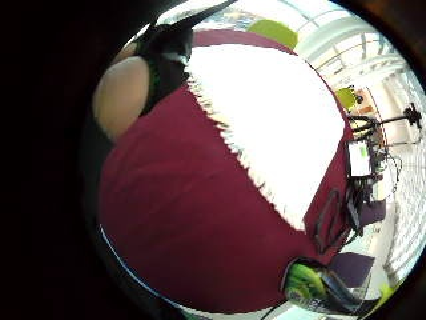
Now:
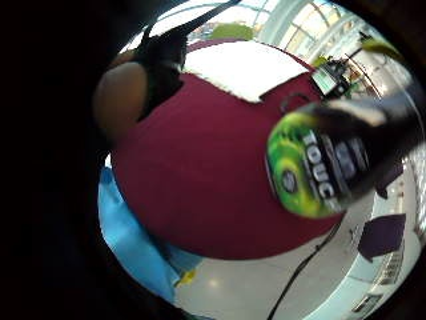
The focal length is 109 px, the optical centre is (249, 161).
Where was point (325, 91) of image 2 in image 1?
[354, 172]
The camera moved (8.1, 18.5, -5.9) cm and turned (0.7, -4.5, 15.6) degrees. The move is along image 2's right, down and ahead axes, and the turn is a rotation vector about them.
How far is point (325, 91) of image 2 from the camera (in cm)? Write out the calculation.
Same point in image 1: (354, 172)
Lens distortion: too large to triangulate
Depth ~ 25.9 cm
